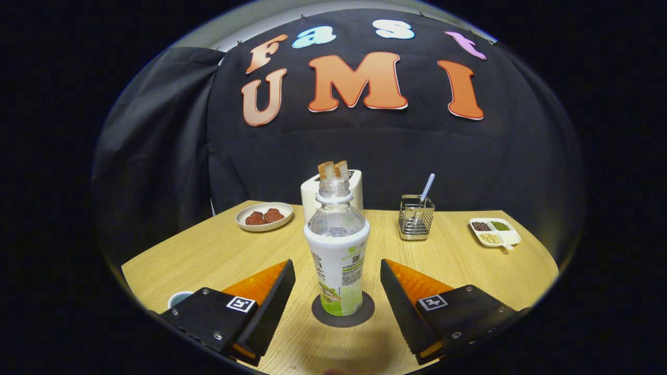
**Question:** Compute the depth of point (393,70) in camera coordinates. Use millimeters. No need to be exact. Don't use digits.
**Answer:** three hundred eighty-four millimetres

**Question:** From the viewpoint of this shot, is point (411,138) under 700 millimetres away?
**Answer:** yes

**Question:** What's the distance from my viewpoint to point (387,227)? Use millimeters. No need to be exact. Don't use digits.
**Answer:** four hundred forty-one millimetres

**Question:** Point (408,262) closer than 600 millimetres to the lens?
**Answer:** yes

**Question:** How far is point (387,227) to point (393,70)? Use millimeters. No need to be exact. Don't use digits.
**Answer:** five hundred sixty-four millimetres

**Question:** How far from the camera would you say point (431,305) is? Use millimeters. No need to be exact. Don't use digits.
**Answer:** sixty millimetres

**Question:** Find the real distance, not the image one, between point (408,262) and point (367,302). Use millimeters. No need to be exact. Don't use digits.
**Answer:** one hundred fifty-four millimetres

**Question:** What's the camera depth reading for point (367,302)? Use millimeters. No need to be exact. Don't use digits.
**Answer:** one hundred seventy-four millimetres

